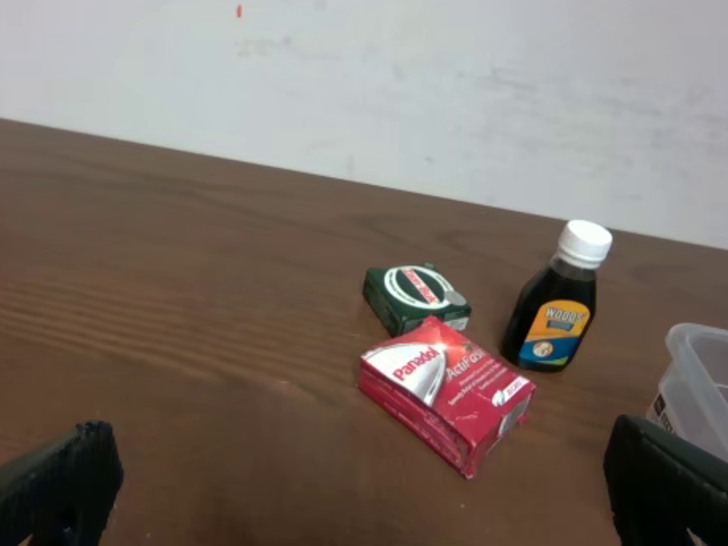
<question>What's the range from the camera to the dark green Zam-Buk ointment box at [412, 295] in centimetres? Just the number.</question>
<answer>38.8</answer>
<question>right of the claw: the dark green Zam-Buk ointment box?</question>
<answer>yes</answer>
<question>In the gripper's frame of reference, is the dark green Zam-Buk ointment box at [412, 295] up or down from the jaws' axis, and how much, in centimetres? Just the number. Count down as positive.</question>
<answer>12.1</answer>
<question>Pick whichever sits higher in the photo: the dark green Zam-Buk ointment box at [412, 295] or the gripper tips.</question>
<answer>the dark green Zam-Buk ointment box at [412, 295]</answer>
